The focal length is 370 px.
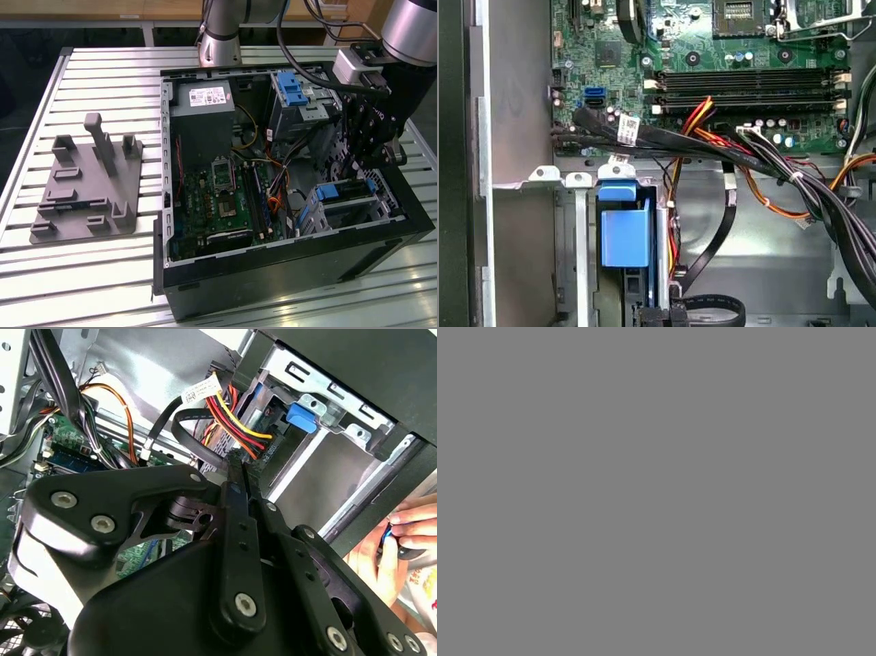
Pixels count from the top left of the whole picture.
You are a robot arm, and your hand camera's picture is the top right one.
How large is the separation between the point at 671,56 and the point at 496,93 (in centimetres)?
14.8

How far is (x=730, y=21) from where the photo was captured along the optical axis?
306 millimetres

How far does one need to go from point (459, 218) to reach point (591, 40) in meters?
0.206

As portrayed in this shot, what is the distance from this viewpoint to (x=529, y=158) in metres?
0.263

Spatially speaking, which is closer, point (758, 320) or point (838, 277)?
point (838, 277)

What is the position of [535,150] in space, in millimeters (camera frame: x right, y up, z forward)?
(-93, 9, 273)

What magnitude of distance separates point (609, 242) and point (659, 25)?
203 millimetres

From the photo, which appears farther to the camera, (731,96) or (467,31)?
(731,96)

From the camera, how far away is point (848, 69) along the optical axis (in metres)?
0.291

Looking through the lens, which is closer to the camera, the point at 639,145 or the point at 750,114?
the point at 639,145

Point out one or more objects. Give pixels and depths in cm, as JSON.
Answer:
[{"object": "blue-framed disk", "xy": [626, 236], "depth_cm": 16.5}]

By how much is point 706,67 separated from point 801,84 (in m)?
0.077

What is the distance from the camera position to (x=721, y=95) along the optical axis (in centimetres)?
30.0

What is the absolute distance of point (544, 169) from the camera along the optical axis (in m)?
0.168

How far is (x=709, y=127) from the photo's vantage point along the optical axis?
29.7 cm

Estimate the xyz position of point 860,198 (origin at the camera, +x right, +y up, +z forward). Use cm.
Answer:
(15.4, -2.7, 28.2)

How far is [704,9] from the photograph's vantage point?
30.8 cm

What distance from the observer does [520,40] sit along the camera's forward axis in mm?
255
